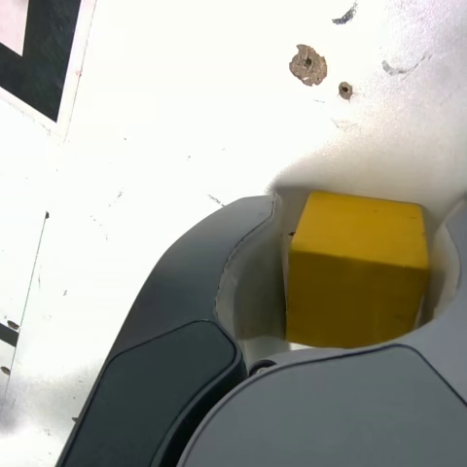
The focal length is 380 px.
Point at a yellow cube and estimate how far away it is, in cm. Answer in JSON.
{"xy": [357, 271], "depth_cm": 11.1}
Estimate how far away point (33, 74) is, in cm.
14.8
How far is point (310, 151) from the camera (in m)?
0.14
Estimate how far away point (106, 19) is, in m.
0.13
